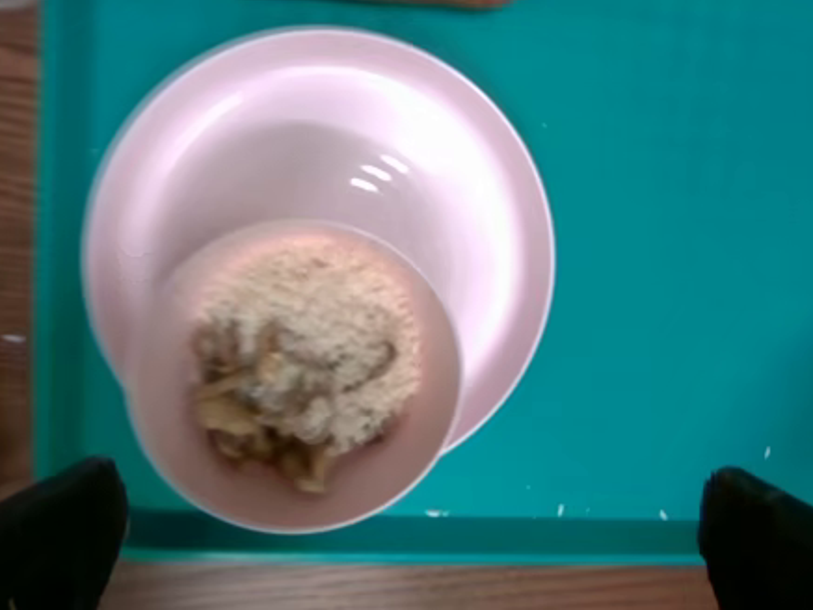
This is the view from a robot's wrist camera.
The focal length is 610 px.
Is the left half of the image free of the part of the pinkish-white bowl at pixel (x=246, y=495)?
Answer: no
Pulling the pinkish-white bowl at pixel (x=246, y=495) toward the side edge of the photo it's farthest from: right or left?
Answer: right
